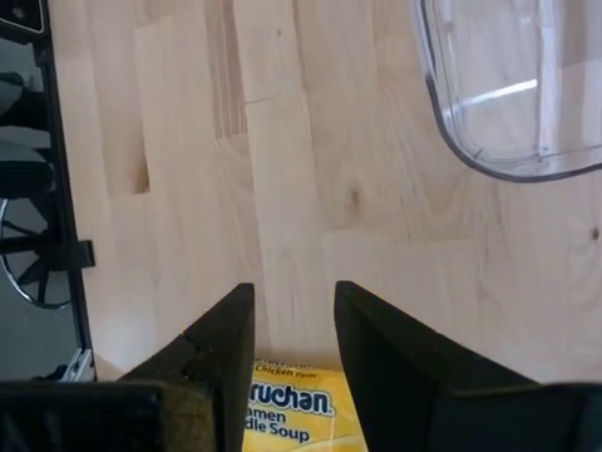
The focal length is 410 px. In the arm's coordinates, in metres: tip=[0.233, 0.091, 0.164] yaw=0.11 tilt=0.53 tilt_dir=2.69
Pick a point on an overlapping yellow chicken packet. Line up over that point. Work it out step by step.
Overlapping yellow chicken packet: at (300, 409)
Spot straight below the gripper: (389, 236)
Offset right in the image ≈ -0.049 m
Offset up in the image ≈ -0.114 m
Image right, in the arm's axes = (cos(yaw), sin(yaw)) = (cos(0.11), sin(0.11)) = (0.994, 0.110)
Image up, in the arm's axes = (-sin(yaw), cos(yaw)) = (-0.110, 0.994)
Move = offset right · image right + offset up · image up = -0.049 · (0.994, 0.110) + (-0.114) · (-0.110, 0.994) = (-0.036, -0.119) m
Target = tip + move = (0.233, 0.091) + (-0.036, -0.119) = (0.197, -0.028) m
Distance to move = √((-0.036)² + (-0.119)²) = 0.124 m
Lined up to begin with (within 0.02 m)? 0.124 ≥ 0.02, so no
